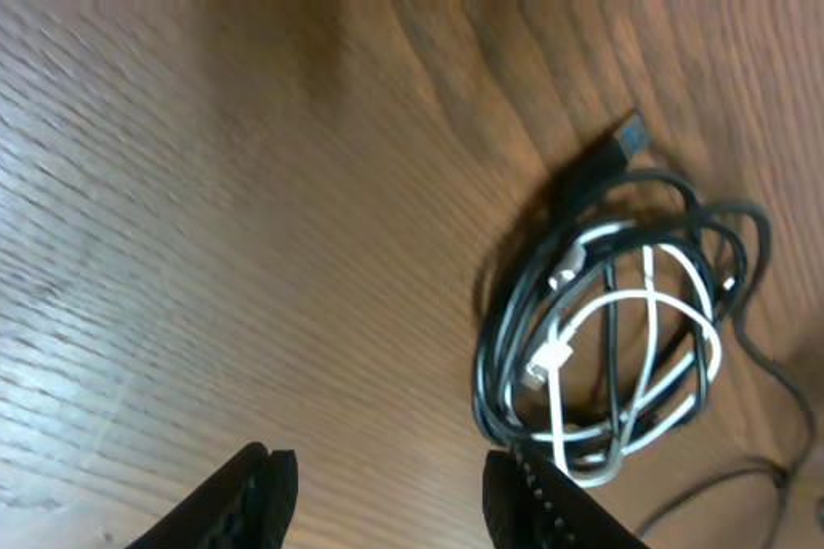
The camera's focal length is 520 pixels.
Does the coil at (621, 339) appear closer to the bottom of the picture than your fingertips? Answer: No.
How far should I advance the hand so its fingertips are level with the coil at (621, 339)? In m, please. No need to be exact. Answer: 0.15 m in the pointing direction.
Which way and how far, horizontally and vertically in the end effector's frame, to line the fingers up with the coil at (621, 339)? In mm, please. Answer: Move 112 mm to the right and 60 mm down.
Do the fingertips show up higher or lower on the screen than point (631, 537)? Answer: In the picture, the fingertips appear higher than point (631, 537).
